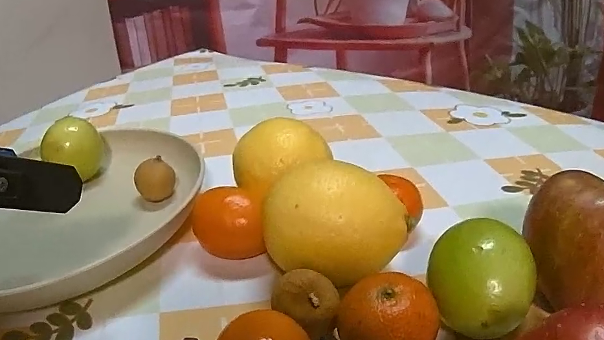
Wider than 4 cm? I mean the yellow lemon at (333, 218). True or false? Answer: true
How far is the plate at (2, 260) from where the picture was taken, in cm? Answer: about 26.1 cm
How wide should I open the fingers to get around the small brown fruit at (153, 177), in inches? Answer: about 1.1 in
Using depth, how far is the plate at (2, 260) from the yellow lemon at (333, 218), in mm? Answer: about 197 mm
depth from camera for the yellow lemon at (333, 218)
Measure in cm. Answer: about 19.2 cm
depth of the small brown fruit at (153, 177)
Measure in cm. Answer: about 28.7 cm
